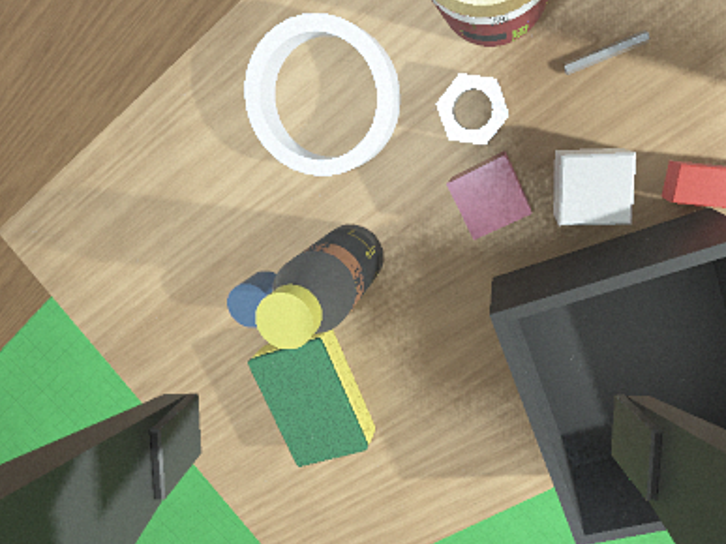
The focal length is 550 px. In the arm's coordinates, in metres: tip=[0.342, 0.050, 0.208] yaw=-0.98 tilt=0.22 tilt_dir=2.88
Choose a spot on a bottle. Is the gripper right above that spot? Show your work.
Bottle: pixel (319, 286)
Going straight down, the gripper lands at: (468, 225)
Error right in the image ≈ -0.072 m
Error up in the image ≈ -0.021 m
Image right, in the arm's axes = (cos(yaw), sin(yaw)) = (cos(-0.98), sin(-0.98)) = (0.557, -0.830)
Image up, in the arm's axes = (-sin(yaw), cos(yaw)) = (0.830, 0.557)
Move = error right × image right + error up × image up = -0.072 × (0.557, -0.830) + (-0.021) × (0.830, 0.557) = (-0.058, 0.048) m
Target = tip + move = (0.342, 0.050) + (-0.058, 0.048) = (0.284, 0.098) m
Length of the move = √((-0.058)² + 0.048²) = 0.075 m
Lined up (within 0.02 m)? 0.075 ≥ 0.02, so no
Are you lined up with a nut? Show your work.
Nut: pixel (449, 104)
Going straight down, the gripper lands at: (468, 225)
Error right in the image ≈ -0.015 m
Error up in the image ≈ 0.070 m
Image right, in the arm's axes = (cos(yaw), sin(yaw)) = (cos(-0.98), sin(-0.98)) = (0.557, -0.830)
Image up, in the arm's axes = (-sin(yaw), cos(yaw)) = (0.830, 0.557)
Move = error right × image right + error up × image up = -0.015 × (0.557, -0.830) + 0.070 × (0.830, 0.557) = (0.050, 0.051) m
Target = tip + move = (0.342, 0.050) + (0.050, 0.051) = (0.392, 0.101) m
Length of the move = √(0.050² + 0.051²) = 0.071 m
Lined up (within 0.02 m)? 0.071 ≥ 0.02, so no
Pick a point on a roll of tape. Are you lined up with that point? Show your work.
Roll of tape: pixel (267, 89)
Going straight down, the gripper lands at: (468, 225)
Error right in the image ≈ -0.134 m
Error up in the image ≈ 0.079 m
Image right, in the arm's axes = (cos(yaw), sin(yaw)) = (cos(-0.98), sin(-0.98)) = (0.557, -0.830)
Image up, in the arm's axes = (-sin(yaw), cos(yaw)) = (0.830, 0.557)
Move = error right × image right + error up × image up = -0.134 × (0.557, -0.830) + 0.079 × (0.830, 0.557) = (-0.009, 0.155) m
Target = tip + move = (0.342, 0.050) + (-0.009, 0.155) = (0.333, 0.205) m
Length of the move = √((-0.009)² + 0.155²) = 0.155 m
Lined up (within 0.02 m)? 0.155 ≥ 0.02, so no
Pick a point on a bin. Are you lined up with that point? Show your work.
Bin: pixel (648, 347)
Going straight down, the gripper lands at: (468, 225)
Error right in the image ≈ 0.123 m
Error up in the image ≈ -0.088 m
Image right, in the arm's axes = (cos(yaw), sin(yaw)) = (cos(-0.98), sin(-0.98)) = (0.557, -0.830)
Image up, in the arm's axes = (-sin(yaw), cos(yaw)) = (0.830, 0.557)
Move = error right × image right + error up × image up = 0.123 × (0.557, -0.830) + (-0.088) × (0.830, 0.557) = (-0.005, -0.151) m
Target = tip + move = (0.342, 0.050) + (-0.005, -0.151) = (0.337, -0.101) m
Length of the move = √((-0.005)² + (-0.151)²) = 0.151 m
Lined up (within 0.02 m)? 0.151 ≥ 0.02, so no
